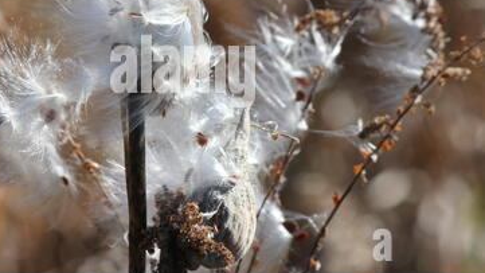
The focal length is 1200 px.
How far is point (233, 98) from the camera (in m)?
0.641
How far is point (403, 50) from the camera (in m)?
0.738
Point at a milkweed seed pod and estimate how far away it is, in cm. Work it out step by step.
Position in the image: (231, 203)
Edges: (222, 266), (246, 109)
Size in the image = sqrt((246 - 222)^2 + (266 - 109)^2) = 159 px
Physical size ≈ 8.0 cm
Distance from the camera = focal length * physical size / size in the image = 1200 * 8.0 / 159 = 60.4 cm
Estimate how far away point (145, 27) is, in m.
0.592
